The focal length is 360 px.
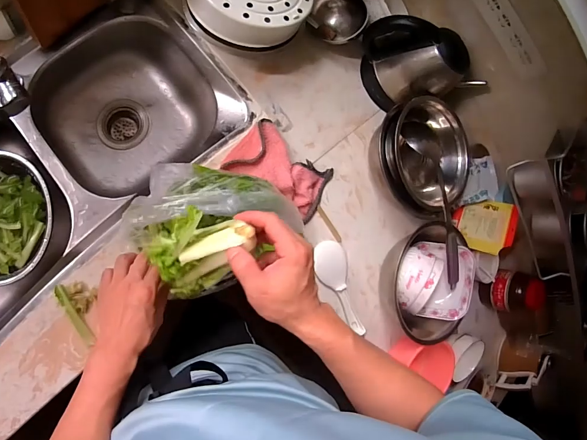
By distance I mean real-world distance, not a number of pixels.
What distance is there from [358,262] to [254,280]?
37.5 cm

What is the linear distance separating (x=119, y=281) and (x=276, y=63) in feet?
1.615

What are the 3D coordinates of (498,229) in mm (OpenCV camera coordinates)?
(425, 9, 662)

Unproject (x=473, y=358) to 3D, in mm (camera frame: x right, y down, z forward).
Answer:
(412, 293, 694)

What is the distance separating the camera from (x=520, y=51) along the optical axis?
0.508 meters

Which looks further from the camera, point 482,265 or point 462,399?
point 482,265

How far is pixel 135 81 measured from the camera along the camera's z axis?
671 millimetres

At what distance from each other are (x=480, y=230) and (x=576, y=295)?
0.262 metres

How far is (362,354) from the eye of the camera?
36.0cm

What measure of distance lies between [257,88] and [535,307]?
0.761m

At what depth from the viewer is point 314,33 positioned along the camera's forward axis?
0.673m

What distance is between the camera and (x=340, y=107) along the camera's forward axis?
67.6 centimetres

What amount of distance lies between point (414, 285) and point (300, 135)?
12.92 inches

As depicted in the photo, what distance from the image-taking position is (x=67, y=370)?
1.494 ft

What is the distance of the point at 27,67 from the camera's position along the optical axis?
18.77 inches

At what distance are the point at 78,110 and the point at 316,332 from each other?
0.649 meters

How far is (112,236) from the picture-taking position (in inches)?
19.70

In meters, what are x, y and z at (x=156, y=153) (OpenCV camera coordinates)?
(-0.279, -0.142, 0.704)

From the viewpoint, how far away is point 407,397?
34.7 cm
